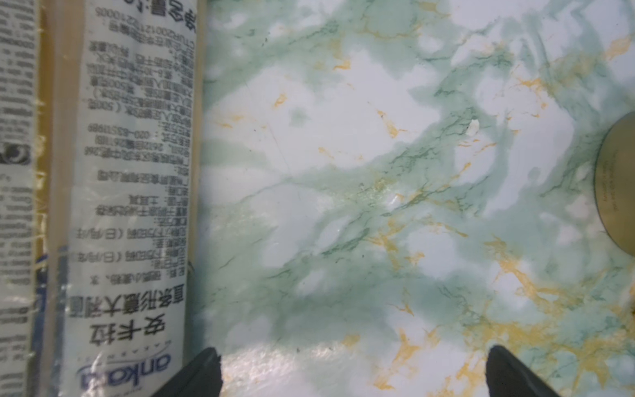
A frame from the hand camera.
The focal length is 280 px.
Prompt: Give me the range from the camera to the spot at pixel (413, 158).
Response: I'd estimate 0.151 m.

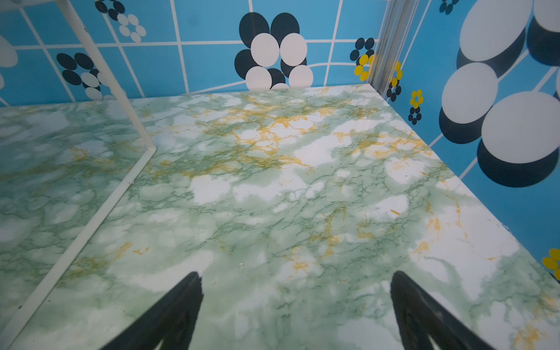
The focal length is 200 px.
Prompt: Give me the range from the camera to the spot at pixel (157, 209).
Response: I'd estimate 0.208 m.

